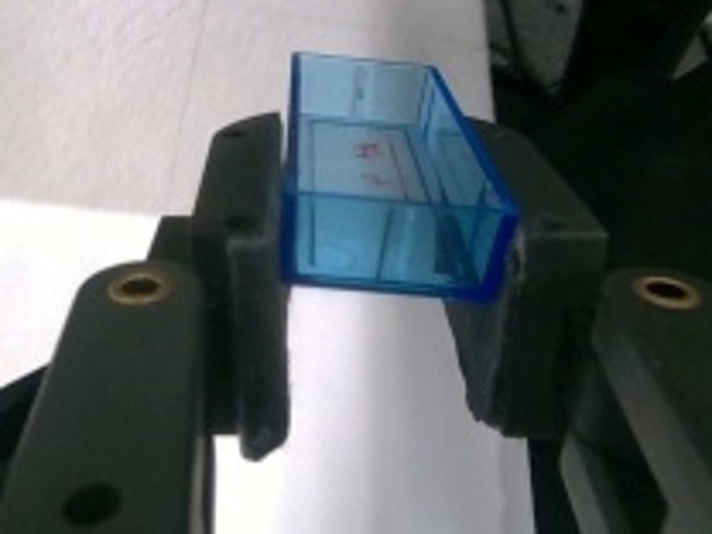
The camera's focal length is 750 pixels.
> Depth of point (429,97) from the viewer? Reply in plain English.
The z-distance from the camera to point (429,97) is 12.8 centimeters.
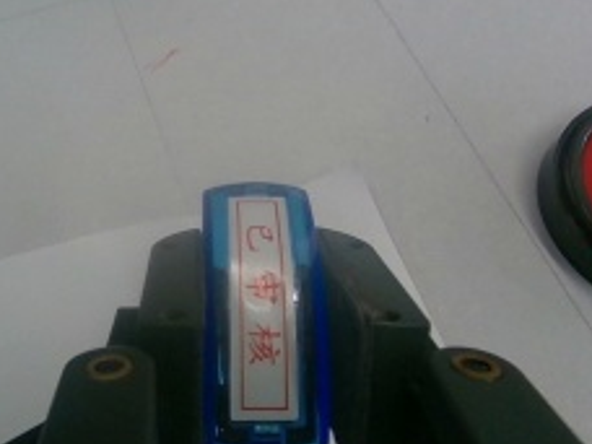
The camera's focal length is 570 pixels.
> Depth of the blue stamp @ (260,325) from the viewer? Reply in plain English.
The z-distance from the camera to the blue stamp @ (260,325) is 8.9 centimeters.
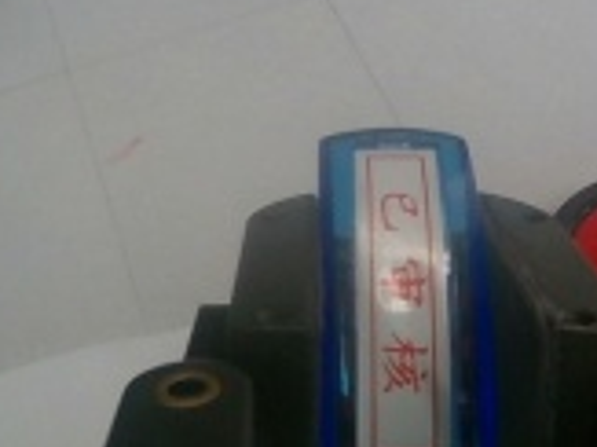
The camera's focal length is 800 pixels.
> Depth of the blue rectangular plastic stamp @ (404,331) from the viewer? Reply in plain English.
The z-distance from the camera to the blue rectangular plastic stamp @ (404,331) is 9.2 centimeters.
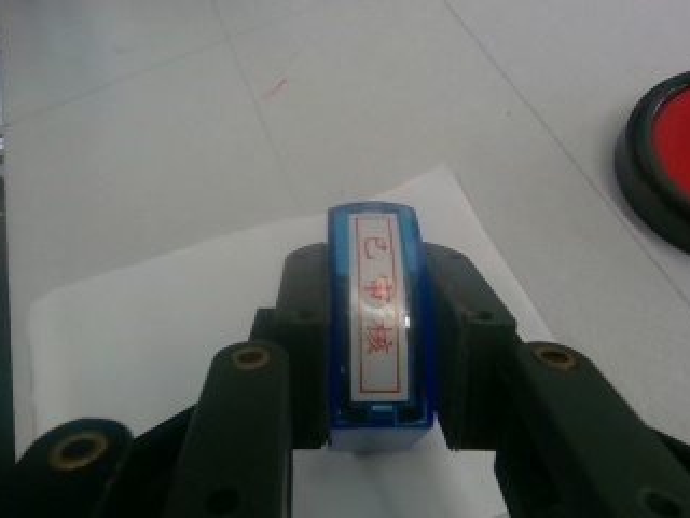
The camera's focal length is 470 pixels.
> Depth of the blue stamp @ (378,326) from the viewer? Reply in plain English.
The z-distance from the camera to the blue stamp @ (378,326) is 8.9 centimeters.
